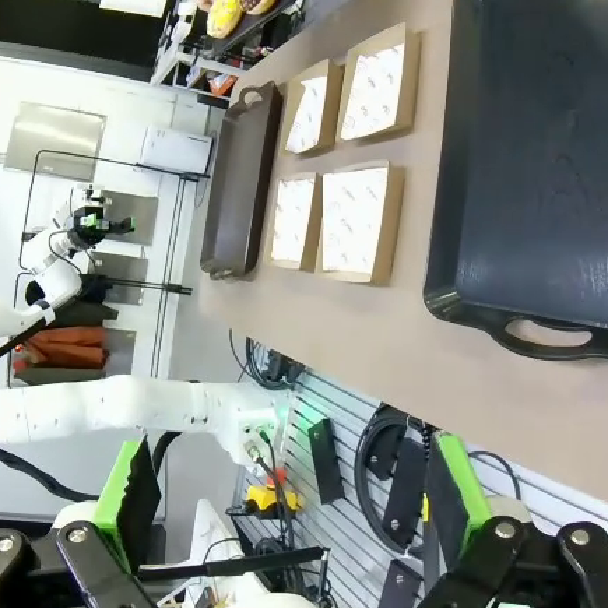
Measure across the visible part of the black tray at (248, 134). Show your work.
True size ≈ 40.9 cm
Edges: (225, 277), (256, 88)
Size in pixels = √((256 − 225)² + (277 − 88)²) = 192 px
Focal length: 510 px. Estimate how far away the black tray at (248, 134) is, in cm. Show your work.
Depth = focal length × true size / size in pixels = 510 × 40.9 / 192 = 108.6 cm
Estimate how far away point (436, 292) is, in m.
0.484
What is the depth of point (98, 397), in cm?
95.6
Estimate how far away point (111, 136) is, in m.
3.963
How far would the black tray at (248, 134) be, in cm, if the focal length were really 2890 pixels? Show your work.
Depth = focal length × true size / size in pixels = 2890 × 40.9 / 192 = 615.6 cm
